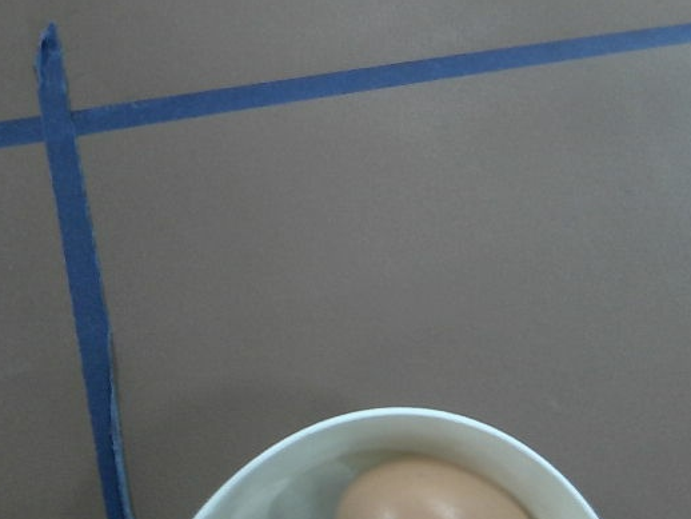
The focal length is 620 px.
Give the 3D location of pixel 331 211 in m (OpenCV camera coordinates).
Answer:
(-0.005, -0.017, 0.220)

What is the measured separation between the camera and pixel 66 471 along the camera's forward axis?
0.594 ft

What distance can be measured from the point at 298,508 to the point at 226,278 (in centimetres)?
7.7

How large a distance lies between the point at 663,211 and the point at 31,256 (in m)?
0.23

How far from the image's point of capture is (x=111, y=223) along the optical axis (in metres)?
0.21

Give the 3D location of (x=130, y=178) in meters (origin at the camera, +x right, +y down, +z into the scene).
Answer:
(-0.073, -0.027, 0.213)

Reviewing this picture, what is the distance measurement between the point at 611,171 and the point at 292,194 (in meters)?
0.13

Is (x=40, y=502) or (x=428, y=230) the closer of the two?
(x=40, y=502)

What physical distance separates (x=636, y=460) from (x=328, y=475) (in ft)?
0.36

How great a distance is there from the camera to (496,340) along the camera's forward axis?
0.699 feet

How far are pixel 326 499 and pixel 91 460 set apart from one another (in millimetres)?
70

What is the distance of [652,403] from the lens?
0.21m

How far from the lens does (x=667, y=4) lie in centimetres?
27.7

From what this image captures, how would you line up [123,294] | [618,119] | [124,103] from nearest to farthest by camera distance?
[123,294], [124,103], [618,119]

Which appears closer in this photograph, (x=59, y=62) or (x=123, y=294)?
(x=123, y=294)

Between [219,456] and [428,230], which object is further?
[428,230]

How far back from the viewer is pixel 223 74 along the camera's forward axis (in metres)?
0.23

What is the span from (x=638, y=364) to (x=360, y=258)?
107mm

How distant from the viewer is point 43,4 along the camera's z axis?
229 millimetres

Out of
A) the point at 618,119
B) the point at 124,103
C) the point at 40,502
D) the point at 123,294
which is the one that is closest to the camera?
the point at 40,502

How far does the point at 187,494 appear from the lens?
18.4 centimetres

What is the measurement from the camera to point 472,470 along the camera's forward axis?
0.544ft

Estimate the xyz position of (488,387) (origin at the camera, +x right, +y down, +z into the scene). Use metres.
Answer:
(0.048, 0.043, 0.207)
